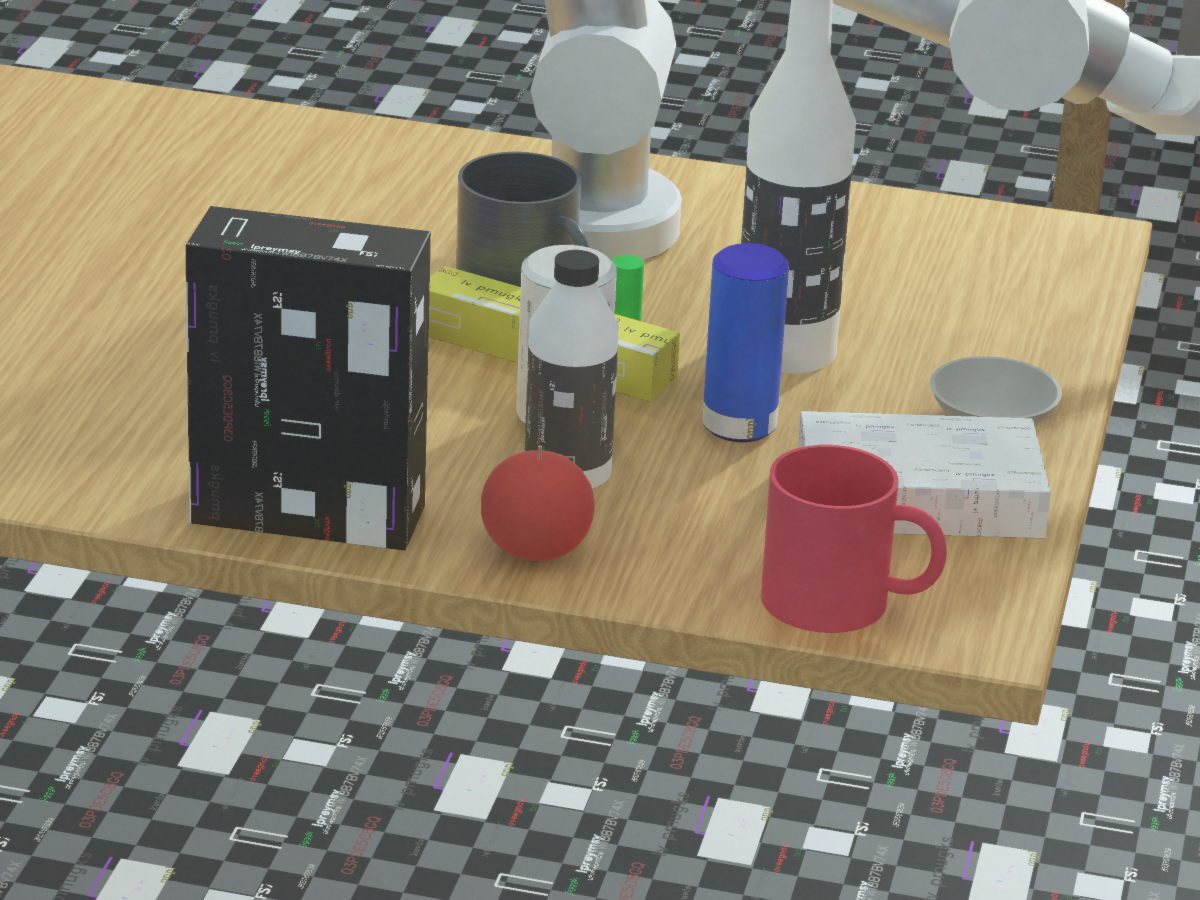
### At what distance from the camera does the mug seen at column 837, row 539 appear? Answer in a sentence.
I'd say 2.27 metres.

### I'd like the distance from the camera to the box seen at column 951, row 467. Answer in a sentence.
I'd estimate 2.42 metres.

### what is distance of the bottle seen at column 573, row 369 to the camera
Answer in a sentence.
The depth is 2.40 metres.

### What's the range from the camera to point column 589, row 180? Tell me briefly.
2.74 metres from the camera.

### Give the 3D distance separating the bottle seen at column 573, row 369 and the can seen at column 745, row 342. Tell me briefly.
Around 0.14 metres, point to point.

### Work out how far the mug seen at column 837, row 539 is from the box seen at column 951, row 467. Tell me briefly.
Roughly 0.18 metres.

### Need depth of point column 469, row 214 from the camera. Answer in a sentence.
It's about 2.63 metres away.

